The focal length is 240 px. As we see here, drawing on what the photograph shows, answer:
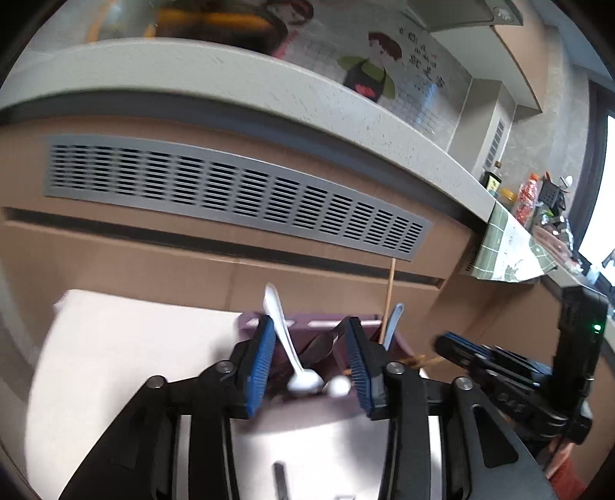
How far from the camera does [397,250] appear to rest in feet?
1.228

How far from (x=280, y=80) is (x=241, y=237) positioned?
0.186 m

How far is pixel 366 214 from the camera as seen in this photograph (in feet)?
1.038

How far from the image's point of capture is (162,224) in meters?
0.239

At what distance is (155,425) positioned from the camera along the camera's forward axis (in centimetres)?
4.6

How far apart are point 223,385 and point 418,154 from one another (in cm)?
31.2

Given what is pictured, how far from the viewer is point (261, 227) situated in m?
0.282

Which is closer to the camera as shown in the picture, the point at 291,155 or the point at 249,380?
the point at 249,380

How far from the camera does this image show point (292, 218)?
0.288 m

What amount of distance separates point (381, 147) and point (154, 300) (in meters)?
0.365

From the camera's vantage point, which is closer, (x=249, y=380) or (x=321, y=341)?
(x=249, y=380)

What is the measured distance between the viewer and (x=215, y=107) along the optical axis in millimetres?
191

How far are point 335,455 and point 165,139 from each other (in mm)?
393

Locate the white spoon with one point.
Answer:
(286, 344)

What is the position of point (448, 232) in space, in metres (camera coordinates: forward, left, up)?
(0.393, -0.268, 0.053)

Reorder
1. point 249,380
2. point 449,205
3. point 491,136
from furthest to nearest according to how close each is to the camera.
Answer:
point 491,136 → point 449,205 → point 249,380

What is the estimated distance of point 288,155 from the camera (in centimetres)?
24.4

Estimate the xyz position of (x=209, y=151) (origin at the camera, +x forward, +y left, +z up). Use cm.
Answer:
(21.5, 10.3, 11.4)
